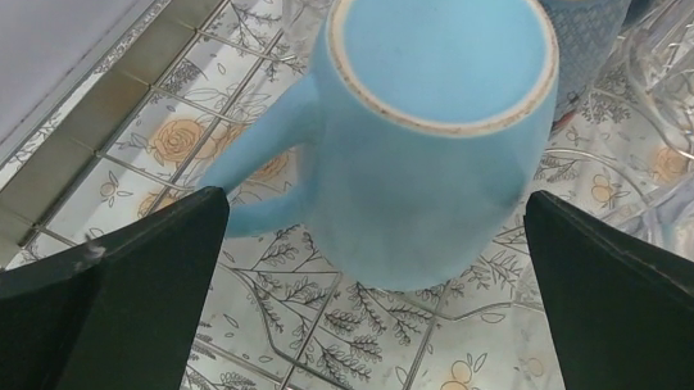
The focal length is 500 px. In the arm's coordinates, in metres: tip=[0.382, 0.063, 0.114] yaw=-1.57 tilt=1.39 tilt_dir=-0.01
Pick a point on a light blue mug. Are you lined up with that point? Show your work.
Light blue mug: pixel (418, 114)
Spot straight below the gripper: (370, 203)
Gap right in the image ≈ 0.008 m
Gap up in the image ≈ 0.003 m
Image right, in the arm's axes = (cos(yaw), sin(yaw)) = (cos(-1.57), sin(-1.57)) = (0.001, -1.000)
Image up, in the arm's axes = (-sin(yaw), cos(yaw)) = (1.000, 0.001)
Move = gap right × image right + gap up × image up = 0.008 × (0.001, -1.000) + 0.003 × (1.000, 0.001) = (0.003, -0.008) m
Goal = tip + move = (0.382, 0.063) + (0.003, -0.008) = (0.385, 0.055) m
Distance to move = √(0.003² + (-0.008)²) = 0.009 m
Lined up (within 0.02 m)? 0.009 < 0.02, so yes
